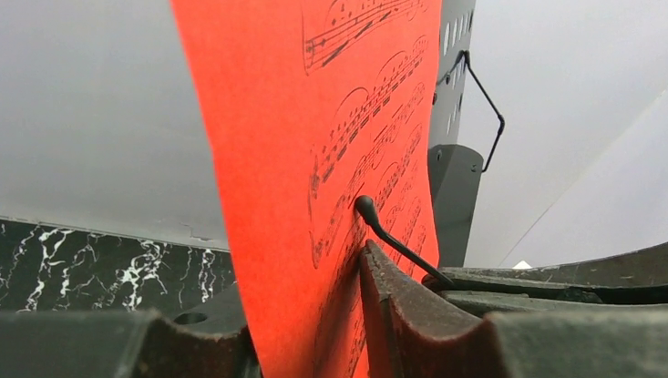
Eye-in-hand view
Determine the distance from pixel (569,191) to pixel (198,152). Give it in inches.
33.8
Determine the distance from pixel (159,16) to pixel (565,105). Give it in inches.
30.1
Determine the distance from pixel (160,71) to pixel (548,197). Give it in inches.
35.3
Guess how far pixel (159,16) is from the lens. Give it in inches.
22.5
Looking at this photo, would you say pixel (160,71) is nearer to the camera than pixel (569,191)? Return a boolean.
True
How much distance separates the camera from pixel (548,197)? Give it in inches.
38.0
